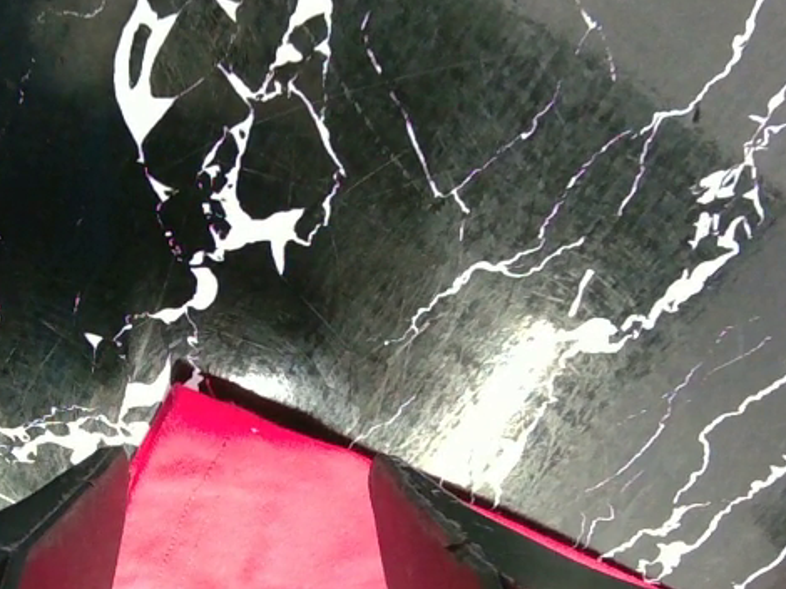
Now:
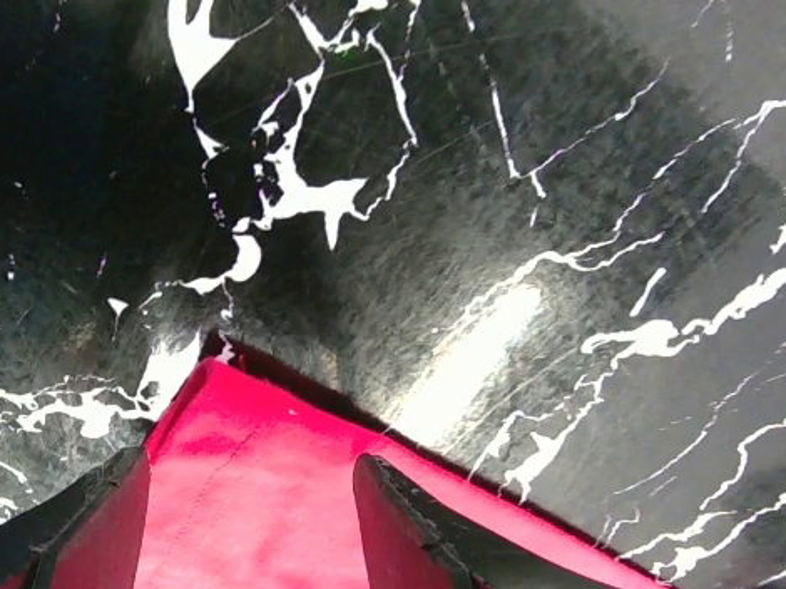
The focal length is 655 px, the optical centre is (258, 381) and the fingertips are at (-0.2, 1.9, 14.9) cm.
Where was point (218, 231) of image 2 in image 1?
[176, 265]
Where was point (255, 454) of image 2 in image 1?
[226, 472]
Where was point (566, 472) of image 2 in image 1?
[534, 473]
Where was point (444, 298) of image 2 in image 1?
[390, 312]
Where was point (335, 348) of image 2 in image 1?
[295, 366]
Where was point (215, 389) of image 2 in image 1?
[182, 412]
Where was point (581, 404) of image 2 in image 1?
[536, 404]
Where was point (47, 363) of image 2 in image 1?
[35, 397]
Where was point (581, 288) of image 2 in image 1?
[517, 294]
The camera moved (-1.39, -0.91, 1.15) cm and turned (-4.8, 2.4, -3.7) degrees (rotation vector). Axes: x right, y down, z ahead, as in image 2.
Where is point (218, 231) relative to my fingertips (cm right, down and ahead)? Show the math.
In image 1: (176, 265)
Lens distortion: small
With the camera's turn undone = (176, 265) rotated by (4.8, -2.4, 3.7) degrees = (156, 200)
Parallax in x = 156 - 218 = -62 px
Pixels from centre = 156 - 258 = -102 px
Depth = (focal length × move right - pixels from centre × move ahead) / parallax = (655 × (-1.39) - (-102) × 1.15) / (-62) = (-910.45 - (-117.3)) / (-62) = -793.15 / (-62) = 12.8 cm
Right of the camera = (x - centre x) × depth / focal length = (218 - 258) × 12.8 / 655 = -0.8 cm
Down from the camera = (y - centre y) × depth / focal length = (231 - 381) × 12.8 / 655 = -2.9 cm
From the fingertips = (right, down, depth) - fingertips = (-0.8, -2.9, 12.8) - (-0.2, 1.9, 14.9) = (-0.6, -4.8, -2.1) cm
Between the fingers? no
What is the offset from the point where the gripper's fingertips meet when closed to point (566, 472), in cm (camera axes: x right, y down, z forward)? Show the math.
In image 1: (534, 473)
Lens distortion: small
With the camera's turn undone = (534, 473) rotated by (4.8, -2.4, 3.7) degrees = (495, 433)
Parallax in x = 495 - 566 = -71 px
Pixels from centre = 495 - 258 = 237 px
Depth = (focal length × move right - pixels from centre × move ahead) / parallax = (655 × (-1.39) - 237 × 1.15) / (-71) = (-910.45 - 272.55) / (-71) = -1183 / (-71) = 16.7 cm
Right of the camera = (x - centre x) × depth / focal length = (566 - 258) × 16.7 / 655 = 7.9 cm
Down from the camera = (y - centre y) × depth / focal length = (472 - 381) × 16.7 / 655 = 2.3 cm
From the fingertips = (right, down, depth) - fingertips = (7.9, 2.3, 16.7) - (-0.2, 1.9, 14.9) = (8.1, 0.4, 1.8) cm
Between the fingers? no
